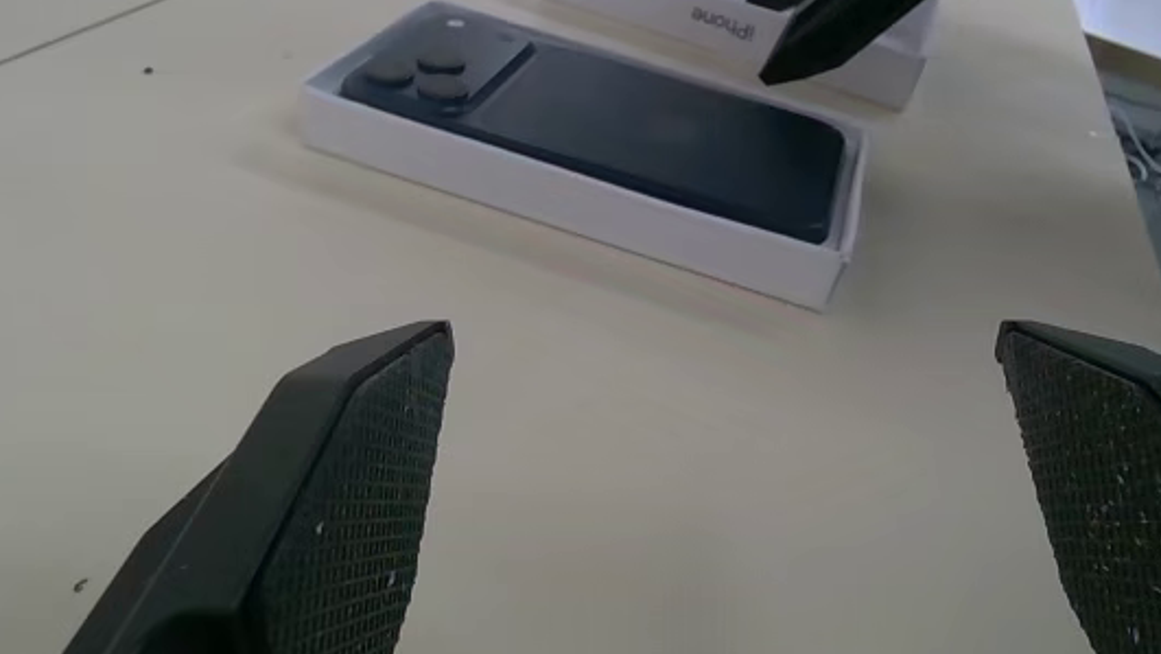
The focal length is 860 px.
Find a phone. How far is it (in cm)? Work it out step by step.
Position in the image: (538, 95)
Edges: (379, 47), (838, 190)
Size in the image = sqrt((838 - 379)^2 + (190 - 47)^2) = 481 px
True size: about 16.1 cm
Depth = focal length * true size / size in the image = 860 * 16.1 / 481 = 28.8 cm
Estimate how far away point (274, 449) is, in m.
0.068
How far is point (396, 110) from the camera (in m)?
0.260
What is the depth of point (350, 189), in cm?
25.8
